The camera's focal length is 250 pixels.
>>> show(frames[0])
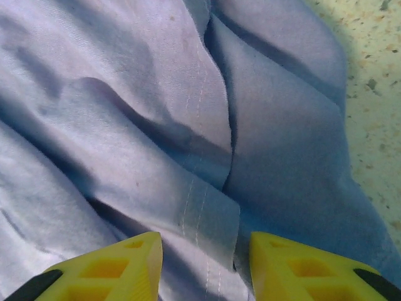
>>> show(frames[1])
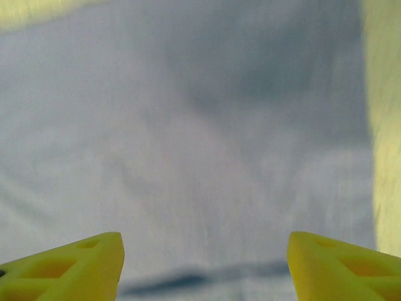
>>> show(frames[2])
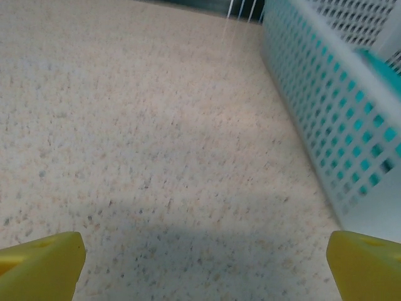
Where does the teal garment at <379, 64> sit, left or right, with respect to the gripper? right
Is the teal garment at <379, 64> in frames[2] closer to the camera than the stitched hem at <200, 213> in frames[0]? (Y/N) N
